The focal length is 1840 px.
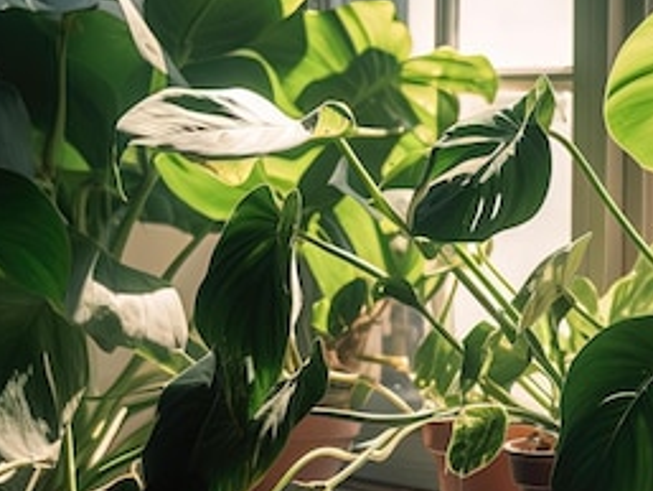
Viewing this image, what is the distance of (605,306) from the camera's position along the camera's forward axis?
1.63m

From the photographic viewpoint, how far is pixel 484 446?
1472 millimetres

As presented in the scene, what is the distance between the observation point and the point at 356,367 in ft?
6.49

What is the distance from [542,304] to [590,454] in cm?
30

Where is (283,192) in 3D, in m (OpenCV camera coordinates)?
(-0.04, -0.05, 1.73)

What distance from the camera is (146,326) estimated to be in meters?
1.48

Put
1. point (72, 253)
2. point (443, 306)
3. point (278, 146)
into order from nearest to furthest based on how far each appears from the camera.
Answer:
point (278, 146) < point (72, 253) < point (443, 306)

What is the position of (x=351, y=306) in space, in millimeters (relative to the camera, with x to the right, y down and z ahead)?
(24, 57, 1730)

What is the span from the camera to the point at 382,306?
79.8 inches

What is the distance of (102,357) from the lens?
208 cm

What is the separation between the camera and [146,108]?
139 cm

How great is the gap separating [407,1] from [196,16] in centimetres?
44

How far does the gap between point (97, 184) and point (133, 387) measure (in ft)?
0.65

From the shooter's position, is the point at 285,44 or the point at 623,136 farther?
the point at 285,44

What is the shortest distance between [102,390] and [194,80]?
43 cm

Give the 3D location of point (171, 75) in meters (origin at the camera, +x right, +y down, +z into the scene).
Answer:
(-0.14, -0.15, 1.68)

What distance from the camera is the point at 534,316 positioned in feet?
4.83

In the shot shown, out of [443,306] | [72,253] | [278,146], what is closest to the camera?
[278,146]

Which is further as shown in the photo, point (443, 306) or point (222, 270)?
point (443, 306)

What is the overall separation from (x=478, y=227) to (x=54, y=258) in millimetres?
375

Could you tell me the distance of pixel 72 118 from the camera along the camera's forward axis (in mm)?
1764

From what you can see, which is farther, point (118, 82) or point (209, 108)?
point (118, 82)

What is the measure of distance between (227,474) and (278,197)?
327mm
